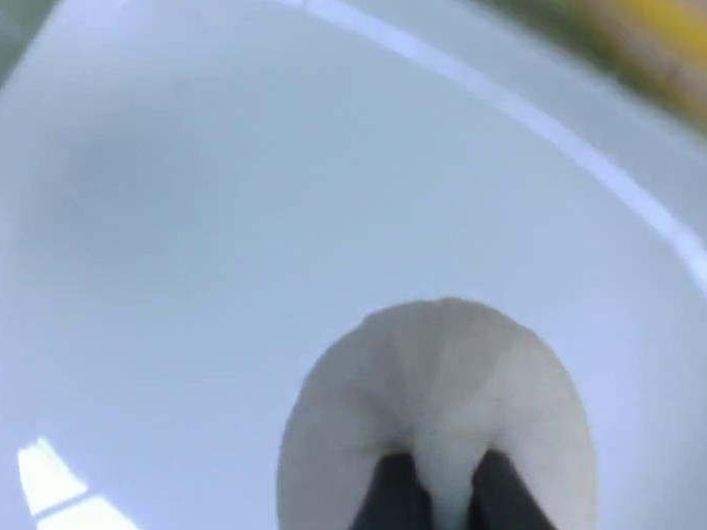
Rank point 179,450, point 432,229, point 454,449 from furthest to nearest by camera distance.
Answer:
point 179,450 > point 432,229 > point 454,449

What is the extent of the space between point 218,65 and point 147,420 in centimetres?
11.5

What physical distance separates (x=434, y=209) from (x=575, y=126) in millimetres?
46

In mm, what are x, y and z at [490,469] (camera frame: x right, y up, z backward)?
(16, -23, -106)

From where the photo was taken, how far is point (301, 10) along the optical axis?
28.6cm

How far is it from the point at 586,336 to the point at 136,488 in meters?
0.148

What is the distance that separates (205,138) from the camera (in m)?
0.303

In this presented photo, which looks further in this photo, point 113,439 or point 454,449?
point 113,439

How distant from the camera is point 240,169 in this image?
0.977 ft

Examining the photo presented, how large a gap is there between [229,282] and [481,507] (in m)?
0.204

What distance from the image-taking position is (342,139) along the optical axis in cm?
28.6

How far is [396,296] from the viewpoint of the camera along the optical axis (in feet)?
0.899

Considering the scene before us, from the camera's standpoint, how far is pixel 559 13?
27.9 centimetres

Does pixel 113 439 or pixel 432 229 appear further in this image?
pixel 113 439

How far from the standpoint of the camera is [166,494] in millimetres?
296

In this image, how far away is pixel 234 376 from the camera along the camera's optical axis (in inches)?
11.44

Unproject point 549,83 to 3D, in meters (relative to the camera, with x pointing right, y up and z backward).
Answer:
(0.055, 0.051, -0.261)

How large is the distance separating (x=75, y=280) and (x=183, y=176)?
50 mm

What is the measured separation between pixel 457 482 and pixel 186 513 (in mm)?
207

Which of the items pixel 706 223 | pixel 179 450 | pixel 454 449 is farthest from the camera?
pixel 179 450

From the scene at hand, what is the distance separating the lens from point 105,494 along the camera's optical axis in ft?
0.993

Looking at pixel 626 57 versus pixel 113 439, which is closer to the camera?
pixel 626 57

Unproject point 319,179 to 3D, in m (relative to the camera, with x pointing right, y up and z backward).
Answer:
(-0.010, 0.026, -0.288)
